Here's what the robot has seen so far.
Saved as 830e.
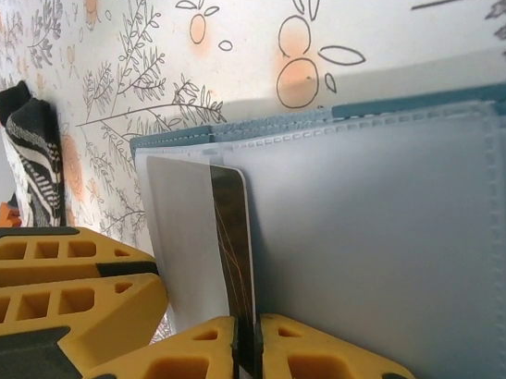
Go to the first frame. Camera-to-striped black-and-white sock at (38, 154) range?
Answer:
Depth: 28.6 centimeters.
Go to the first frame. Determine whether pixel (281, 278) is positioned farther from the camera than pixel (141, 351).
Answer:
yep
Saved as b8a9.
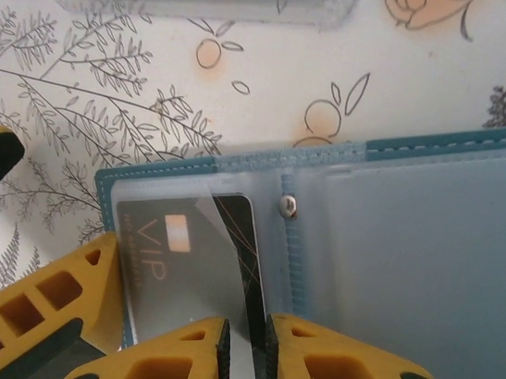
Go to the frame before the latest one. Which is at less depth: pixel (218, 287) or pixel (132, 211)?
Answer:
The closer one is pixel (218, 287).
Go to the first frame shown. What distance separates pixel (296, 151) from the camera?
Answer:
I'd estimate 8.2 centimeters.
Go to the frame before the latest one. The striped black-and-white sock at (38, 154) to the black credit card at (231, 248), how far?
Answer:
About 25.4 centimeters, straight-line.
